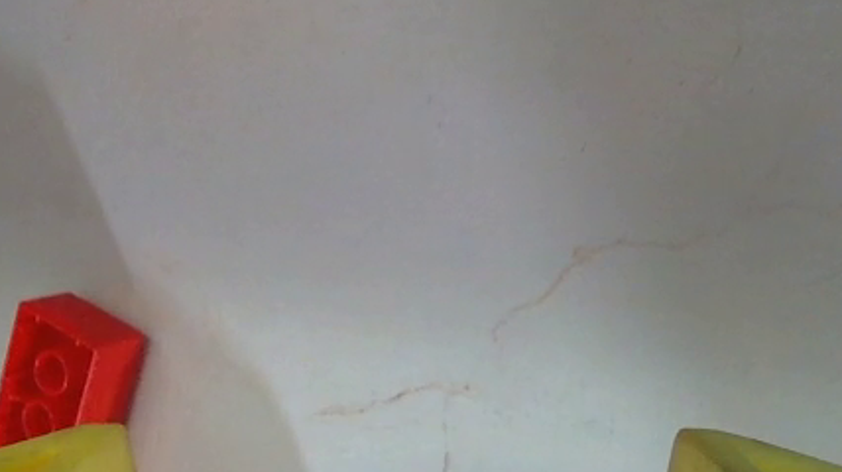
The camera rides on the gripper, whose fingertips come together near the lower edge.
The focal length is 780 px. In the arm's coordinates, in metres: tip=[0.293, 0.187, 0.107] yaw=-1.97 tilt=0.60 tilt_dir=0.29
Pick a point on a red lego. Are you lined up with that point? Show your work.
Red lego: at (73, 356)
Going straight down, the gripper lands at: (561, 329)
Gap right in the image ≈ -0.132 m
Gap up in the image ≈ -0.016 m
Image right, in the arm's axes = (cos(yaw), sin(yaw)) = (cos(-1.97), sin(-1.97)) = (-0.389, -0.921)
Image up, in the arm's axes = (-sin(yaw), cos(yaw)) = (0.921, -0.389)
Move = gap right · image right + gap up · image up = -0.132 · (-0.389, -0.921) + (-0.016) · (0.921, -0.389) = (0.037, 0.128) m
Goal = tip + move = (0.293, 0.187) + (0.037, 0.128) = (0.330, 0.315) m
Distance to move = √(0.037² + 0.128²) = 0.133 m
Lined up (within 0.02 m)? 0.133 ≥ 0.02, so no
